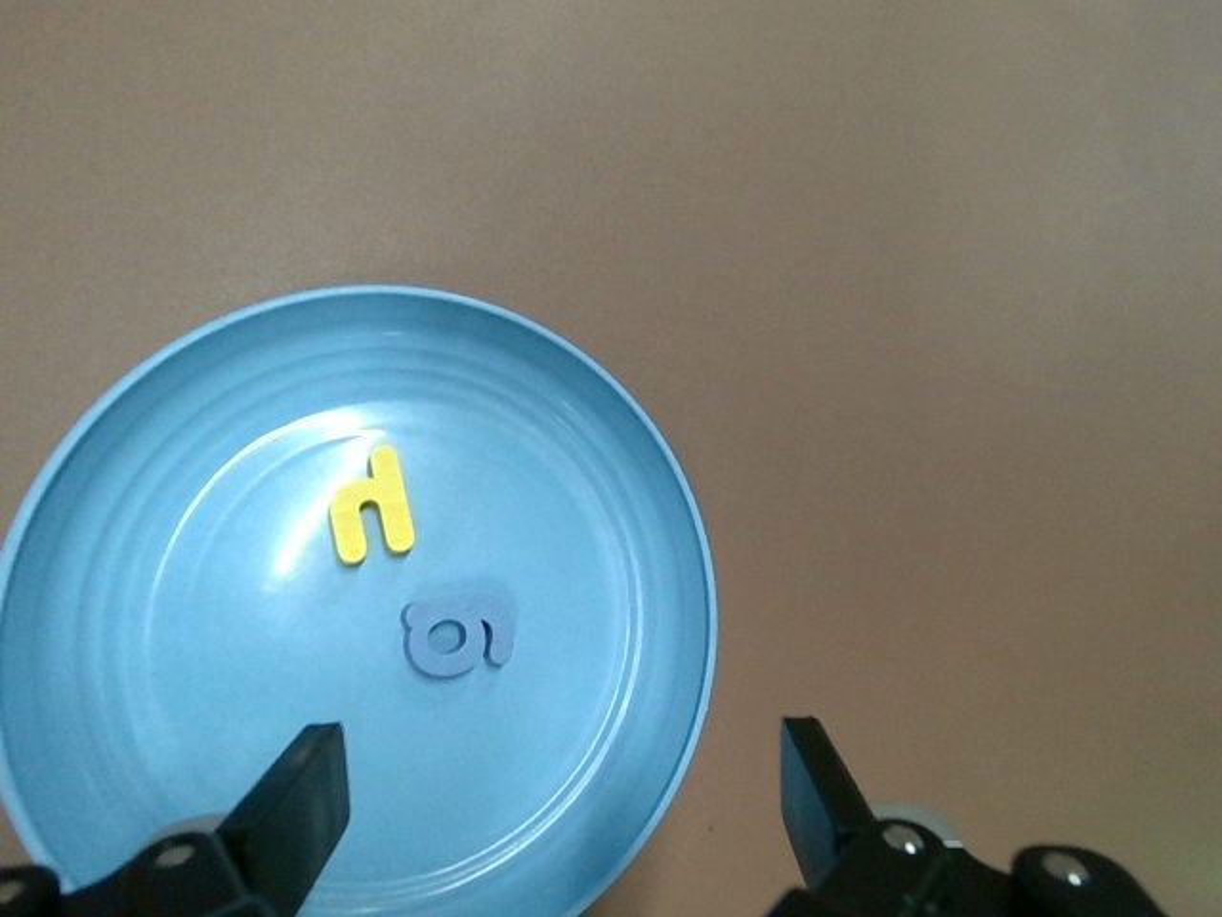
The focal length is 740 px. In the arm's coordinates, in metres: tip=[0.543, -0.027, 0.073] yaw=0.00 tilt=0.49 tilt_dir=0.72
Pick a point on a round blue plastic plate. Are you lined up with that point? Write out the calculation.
Round blue plastic plate: pixel (631, 497)
Spot straight below the gripper: (490, 695)
Error right in the picture ~ 0.047 m
Error up in the picture ~ 0.065 m
Picture right, in the arm's axes = (cos(yaw), sin(yaw)) = (cos(0.00), sin(0.00)) = (1.000, 0.000)
Picture up, in the arm's axes = (-sin(yaw), cos(yaw)) = (0.000, 1.000)
Move = error right * picture right + error up * picture up = 0.047 * (1.000, 0.000) + 0.065 * (0.000, 1.000) = (0.047, 0.065) m
New position = tip + move = (0.543, -0.027) + (0.047, 0.065) = (0.590, 0.038) m
Distance to move = sqrt(0.047**2 + 0.065**2) = 0.080 m
Lined up (within 0.02 m)? 0.080 >= 0.02, so no
